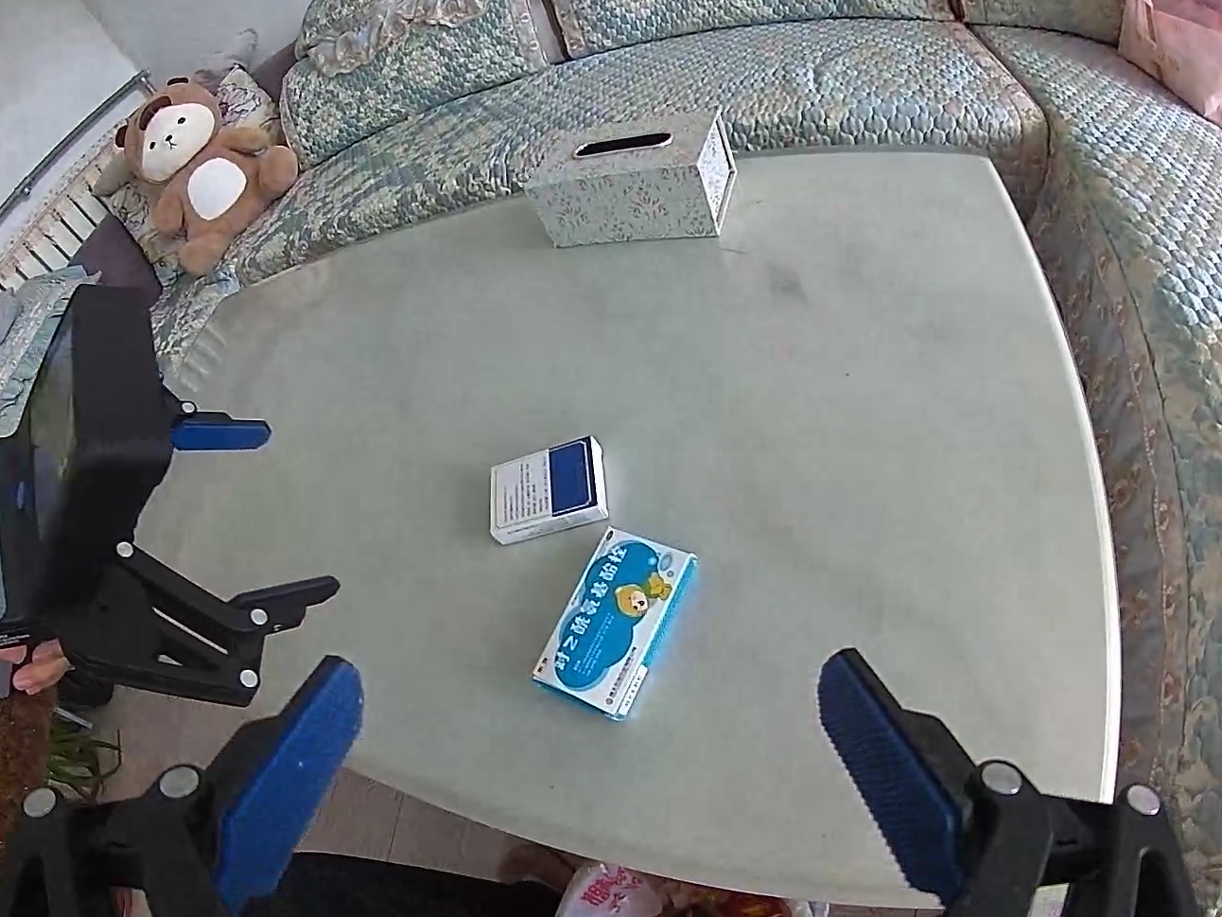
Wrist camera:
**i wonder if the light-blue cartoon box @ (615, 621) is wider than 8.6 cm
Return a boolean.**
False

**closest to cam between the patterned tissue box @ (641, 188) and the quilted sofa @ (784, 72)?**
The patterned tissue box.

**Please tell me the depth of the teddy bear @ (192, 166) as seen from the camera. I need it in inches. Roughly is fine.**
50 in.

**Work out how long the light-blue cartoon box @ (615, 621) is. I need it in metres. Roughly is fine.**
0.11 m.

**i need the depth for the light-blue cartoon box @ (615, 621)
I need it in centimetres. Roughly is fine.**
35 cm.

